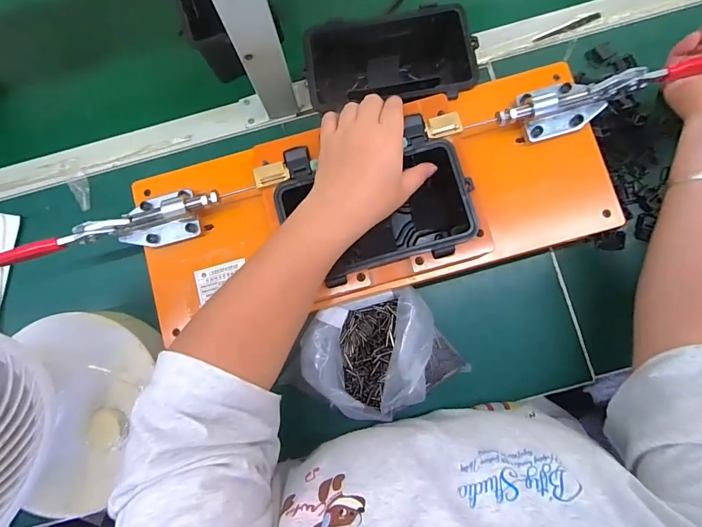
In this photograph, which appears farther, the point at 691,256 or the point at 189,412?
the point at 691,256

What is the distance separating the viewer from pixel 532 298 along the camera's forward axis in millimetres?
447

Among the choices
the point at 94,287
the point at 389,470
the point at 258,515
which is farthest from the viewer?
the point at 94,287

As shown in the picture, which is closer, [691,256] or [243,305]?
[243,305]

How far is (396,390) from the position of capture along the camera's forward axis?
39.1cm

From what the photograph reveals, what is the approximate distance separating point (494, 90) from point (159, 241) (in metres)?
0.37

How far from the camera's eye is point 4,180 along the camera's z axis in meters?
0.48

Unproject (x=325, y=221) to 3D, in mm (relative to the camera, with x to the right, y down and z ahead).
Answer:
(-20, -33, 300)

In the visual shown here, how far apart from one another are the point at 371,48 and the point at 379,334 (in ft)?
1.08

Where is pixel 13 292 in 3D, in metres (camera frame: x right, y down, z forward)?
(-0.416, 0.036, 0.468)

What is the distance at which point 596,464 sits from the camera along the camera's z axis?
28.7cm

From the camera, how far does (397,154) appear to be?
31.6cm

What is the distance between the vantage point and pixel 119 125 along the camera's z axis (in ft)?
1.85

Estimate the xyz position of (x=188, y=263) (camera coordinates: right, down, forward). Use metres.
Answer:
(-0.165, 0.000, 0.385)

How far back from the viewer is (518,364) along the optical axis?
436 millimetres

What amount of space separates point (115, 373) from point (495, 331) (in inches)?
16.49

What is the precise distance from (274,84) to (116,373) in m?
0.35

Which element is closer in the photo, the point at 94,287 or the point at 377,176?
the point at 377,176

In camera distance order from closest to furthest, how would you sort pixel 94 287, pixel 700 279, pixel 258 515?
pixel 258 515
pixel 700 279
pixel 94 287

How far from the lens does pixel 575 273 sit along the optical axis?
1.452 feet

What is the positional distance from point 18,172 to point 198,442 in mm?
450

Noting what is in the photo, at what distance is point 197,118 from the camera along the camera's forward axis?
0.48 metres

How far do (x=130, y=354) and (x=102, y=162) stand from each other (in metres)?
0.25
